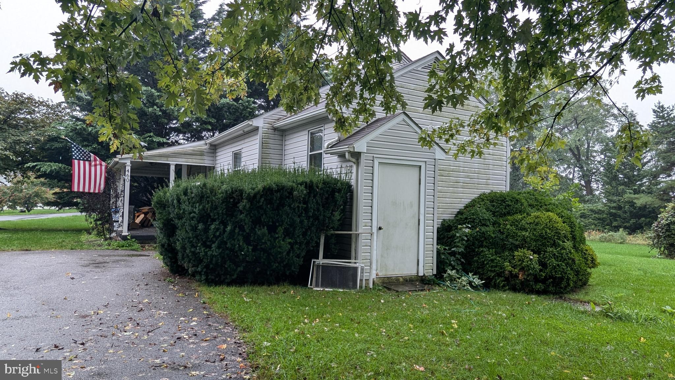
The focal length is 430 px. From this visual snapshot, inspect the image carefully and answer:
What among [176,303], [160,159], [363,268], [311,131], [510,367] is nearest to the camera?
[510,367]

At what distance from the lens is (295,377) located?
12.5 ft

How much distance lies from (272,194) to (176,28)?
365cm

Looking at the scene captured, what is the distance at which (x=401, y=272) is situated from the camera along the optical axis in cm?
872

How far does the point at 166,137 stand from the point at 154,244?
43.5 ft

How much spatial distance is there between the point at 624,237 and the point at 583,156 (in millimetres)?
17185

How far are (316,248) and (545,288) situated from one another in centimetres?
440

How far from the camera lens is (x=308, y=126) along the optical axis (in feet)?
35.4

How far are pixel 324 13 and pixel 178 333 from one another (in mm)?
4428

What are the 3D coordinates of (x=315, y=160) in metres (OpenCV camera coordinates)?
(-0.55, -0.74, 10.60)

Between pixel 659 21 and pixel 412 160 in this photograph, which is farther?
pixel 412 160

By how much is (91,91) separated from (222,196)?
12.6ft

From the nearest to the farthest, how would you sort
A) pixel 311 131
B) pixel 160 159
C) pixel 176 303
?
pixel 176 303 → pixel 311 131 → pixel 160 159

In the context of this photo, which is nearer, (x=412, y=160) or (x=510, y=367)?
(x=510, y=367)

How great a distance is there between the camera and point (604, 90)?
4.81m

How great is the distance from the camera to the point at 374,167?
8.38 m

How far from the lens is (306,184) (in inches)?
308

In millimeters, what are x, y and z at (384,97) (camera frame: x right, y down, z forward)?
(675, -1323, 6125)

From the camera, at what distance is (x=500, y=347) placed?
185 inches

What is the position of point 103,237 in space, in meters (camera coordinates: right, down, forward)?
(-8.18, 1.67, 14.92)

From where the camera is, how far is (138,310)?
19.8 feet

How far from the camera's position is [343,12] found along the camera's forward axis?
545cm

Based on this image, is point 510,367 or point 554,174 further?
point 554,174
